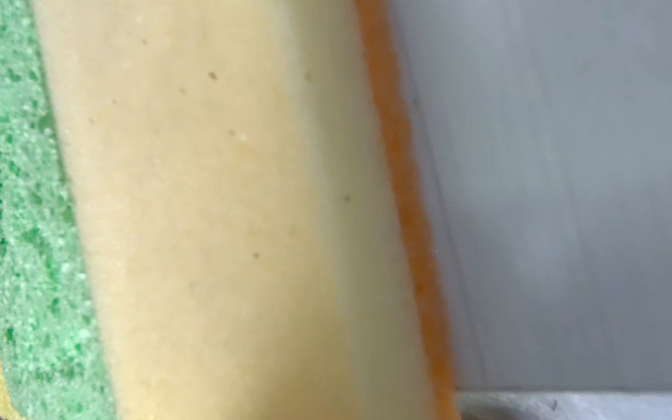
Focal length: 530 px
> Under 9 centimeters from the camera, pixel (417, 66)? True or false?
True
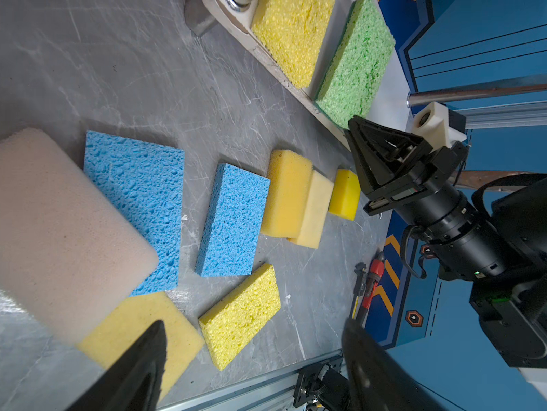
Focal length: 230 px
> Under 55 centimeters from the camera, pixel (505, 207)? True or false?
True
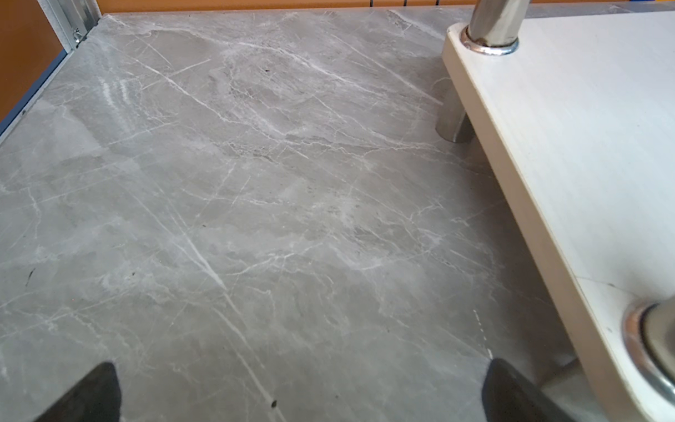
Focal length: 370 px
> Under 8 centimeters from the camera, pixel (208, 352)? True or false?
False
